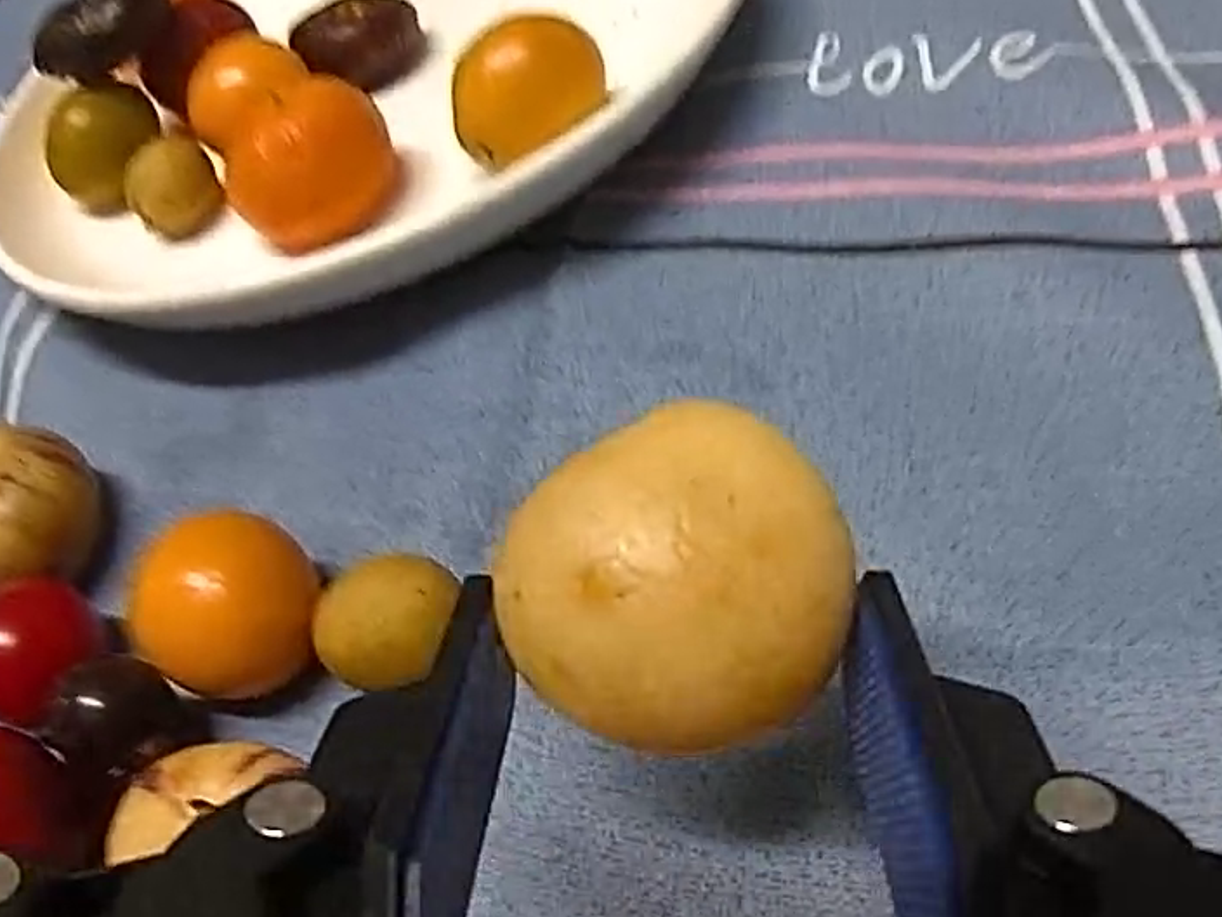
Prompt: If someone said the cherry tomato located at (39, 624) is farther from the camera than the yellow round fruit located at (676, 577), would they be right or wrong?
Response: right

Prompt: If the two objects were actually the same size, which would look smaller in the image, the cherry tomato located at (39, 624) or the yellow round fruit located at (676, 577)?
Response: the cherry tomato

